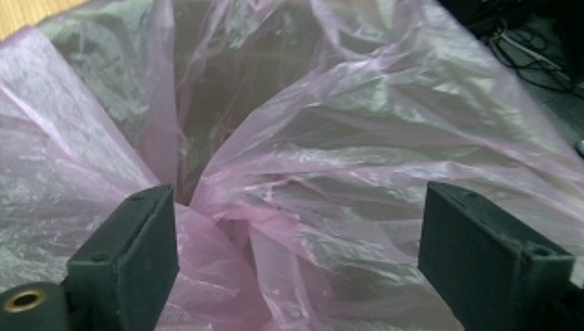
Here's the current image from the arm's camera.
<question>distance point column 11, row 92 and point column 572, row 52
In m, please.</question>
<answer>1.876</answer>
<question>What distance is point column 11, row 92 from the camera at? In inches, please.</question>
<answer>4.9</answer>
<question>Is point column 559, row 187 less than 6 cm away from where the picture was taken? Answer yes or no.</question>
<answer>no</answer>
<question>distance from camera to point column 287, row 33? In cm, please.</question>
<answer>17.4</answer>
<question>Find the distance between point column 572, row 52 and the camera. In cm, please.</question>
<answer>156.2</answer>
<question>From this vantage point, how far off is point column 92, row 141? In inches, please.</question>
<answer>5.3</answer>
